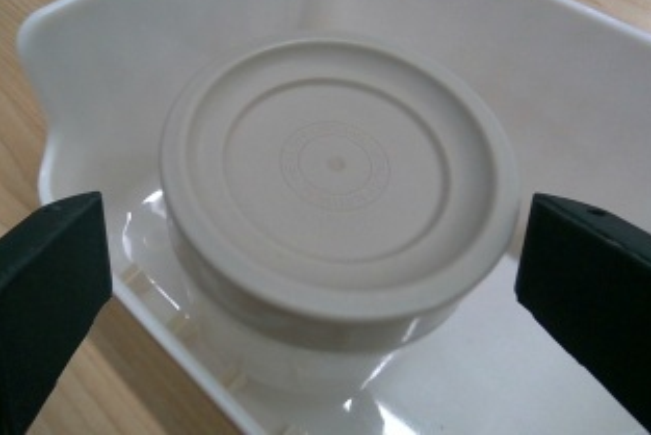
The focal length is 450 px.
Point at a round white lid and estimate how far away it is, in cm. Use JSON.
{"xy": [337, 169], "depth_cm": 10.5}
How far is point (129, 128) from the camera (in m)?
0.169
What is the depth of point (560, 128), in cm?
15.3
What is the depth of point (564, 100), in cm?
14.8
